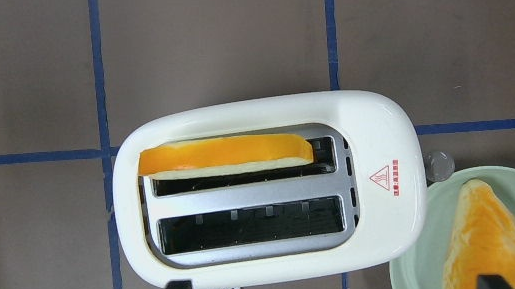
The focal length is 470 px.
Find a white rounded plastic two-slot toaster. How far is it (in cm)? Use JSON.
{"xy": [342, 213], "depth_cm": 32.8}
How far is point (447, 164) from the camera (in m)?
0.35
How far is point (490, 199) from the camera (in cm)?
45.3
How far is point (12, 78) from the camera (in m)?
0.48
